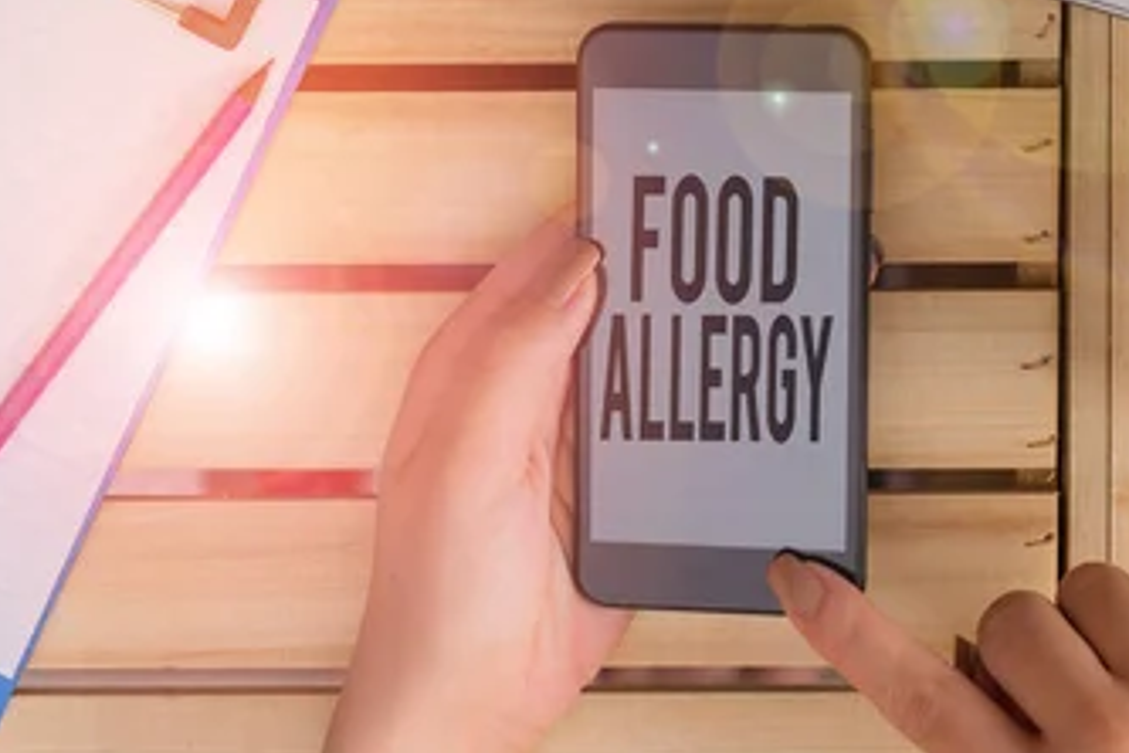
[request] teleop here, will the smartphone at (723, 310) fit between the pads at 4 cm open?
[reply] Nope
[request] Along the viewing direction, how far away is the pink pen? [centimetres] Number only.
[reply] 57.9
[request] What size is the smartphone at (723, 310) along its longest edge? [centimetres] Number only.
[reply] 14.6
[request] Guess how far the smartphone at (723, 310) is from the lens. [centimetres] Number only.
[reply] 58.0
